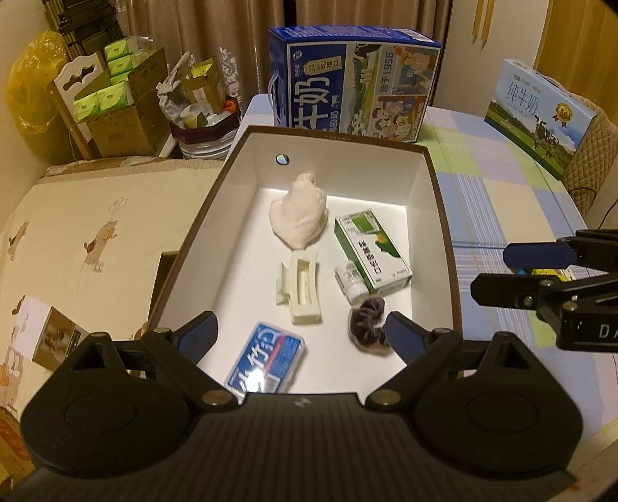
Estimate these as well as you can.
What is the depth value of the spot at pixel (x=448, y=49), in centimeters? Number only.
107

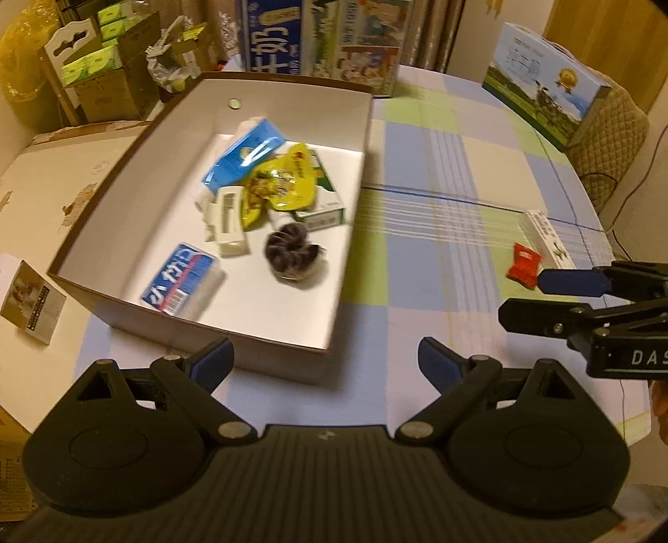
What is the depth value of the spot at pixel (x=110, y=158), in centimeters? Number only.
83

